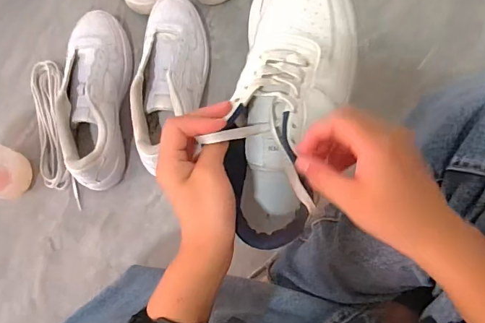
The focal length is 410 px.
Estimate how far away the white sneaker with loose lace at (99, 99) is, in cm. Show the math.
Endpoints: (100, 9), (89, 189)
Physical span ≈ 25.3 cm
Apparent span = √((100 − 89)² + (189 − 9)²) = 180 px
Distance = focal length × physical span / apparent span = 410 × 25.3 / 180 = 57.6 cm
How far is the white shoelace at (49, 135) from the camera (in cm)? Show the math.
Endpoints: (39, 62), (81, 210)
Physical span ≈ 23.2 cm
Apparent span = √((81 − 39)² + (210 − 62)²) = 154 px
Distance = focal length × physical span / apparent span = 410 × 23.2 / 154 = 61.8 cm
